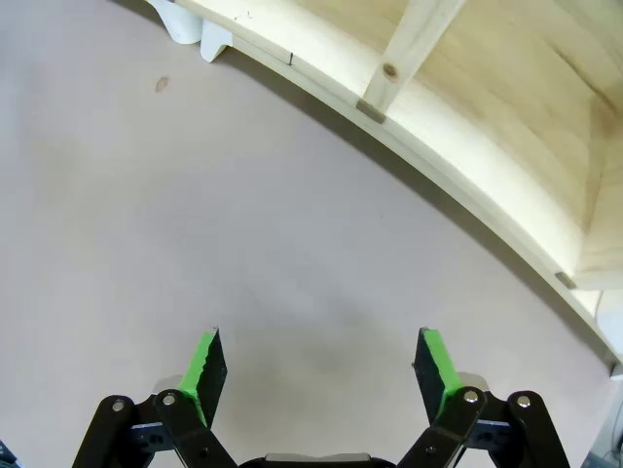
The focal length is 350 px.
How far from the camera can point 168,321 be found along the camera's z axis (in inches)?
9.27

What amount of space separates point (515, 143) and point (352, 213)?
13.4cm

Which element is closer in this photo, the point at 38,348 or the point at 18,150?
the point at 38,348

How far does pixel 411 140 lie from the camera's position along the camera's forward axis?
0.697 ft

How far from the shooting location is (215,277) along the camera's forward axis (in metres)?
0.245

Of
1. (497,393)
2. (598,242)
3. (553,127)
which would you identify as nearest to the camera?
(598,242)

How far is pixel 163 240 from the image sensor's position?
24.4 centimetres

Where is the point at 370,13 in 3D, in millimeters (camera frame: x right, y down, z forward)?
(42, -166, 217)

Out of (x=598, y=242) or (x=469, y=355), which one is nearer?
(x=598, y=242)

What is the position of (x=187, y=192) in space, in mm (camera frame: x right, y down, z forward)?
(-94, -37, 252)

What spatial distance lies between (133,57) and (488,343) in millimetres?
403

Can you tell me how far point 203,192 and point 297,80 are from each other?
10.6 cm

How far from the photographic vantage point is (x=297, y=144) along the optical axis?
10.54 inches

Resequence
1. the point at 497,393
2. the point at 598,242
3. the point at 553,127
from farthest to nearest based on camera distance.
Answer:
the point at 497,393
the point at 553,127
the point at 598,242

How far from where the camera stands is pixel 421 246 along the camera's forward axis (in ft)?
0.881

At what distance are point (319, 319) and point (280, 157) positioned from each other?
0.410ft

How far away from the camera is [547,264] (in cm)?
22.0

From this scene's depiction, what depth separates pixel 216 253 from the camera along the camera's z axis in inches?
9.75

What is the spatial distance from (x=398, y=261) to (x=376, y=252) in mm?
19

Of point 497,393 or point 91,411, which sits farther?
point 497,393

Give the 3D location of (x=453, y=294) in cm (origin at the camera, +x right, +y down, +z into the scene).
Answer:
(11.4, 4.3, 26.6)

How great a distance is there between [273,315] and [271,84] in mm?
186

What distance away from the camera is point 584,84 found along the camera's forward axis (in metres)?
0.235
